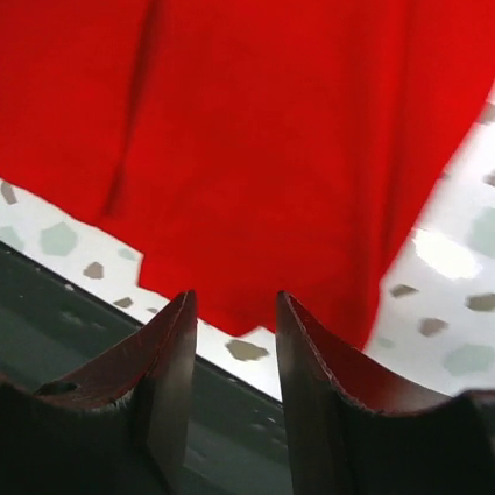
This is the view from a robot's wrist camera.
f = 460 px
Question: Teleop check — nudging the hand 20 cm forward, would it still be short of the red cloth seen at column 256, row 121?
A: No
B: Yes
Answer: A

Question: By how much, and which way, is the red cloth off to the side of the gripper? Measure in centimeters.
Answer: Right: 0.8 cm.

